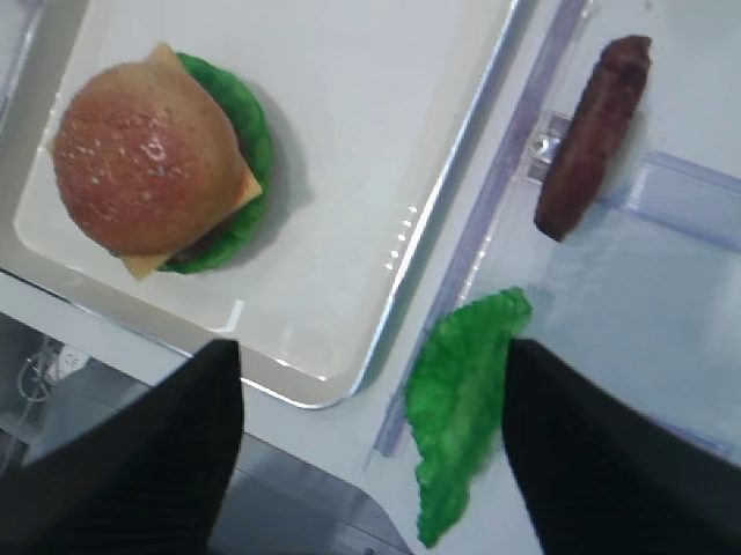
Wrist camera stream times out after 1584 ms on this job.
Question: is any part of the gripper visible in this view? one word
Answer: Yes

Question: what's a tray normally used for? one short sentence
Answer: It is used to hold or carry food and other items.

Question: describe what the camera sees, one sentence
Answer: A burger with cheese and lettuce sits on a white tray, with a loose lettuce leaf and a dark brown patty-like piece on the clear surface beside it, and black gripper fingers at the bottom edge.

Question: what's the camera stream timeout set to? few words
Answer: 1584 ms

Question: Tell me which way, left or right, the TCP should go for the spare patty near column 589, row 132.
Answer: Right

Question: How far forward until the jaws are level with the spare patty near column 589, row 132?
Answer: 10.0cm

